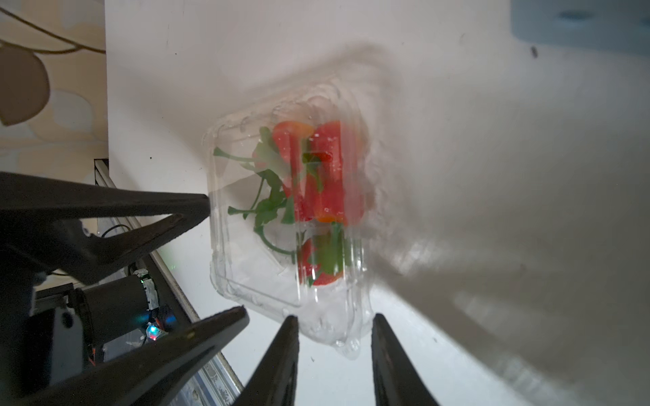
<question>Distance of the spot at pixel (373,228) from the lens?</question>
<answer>11.2cm</answer>
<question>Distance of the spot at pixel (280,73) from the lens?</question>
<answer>13.1cm</answer>
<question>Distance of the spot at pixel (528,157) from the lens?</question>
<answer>7.6cm</answer>
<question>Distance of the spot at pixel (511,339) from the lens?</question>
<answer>8.6cm</answer>
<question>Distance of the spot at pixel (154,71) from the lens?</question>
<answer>22.7cm</answer>
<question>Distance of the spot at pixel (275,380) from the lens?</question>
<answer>6.4cm</answer>
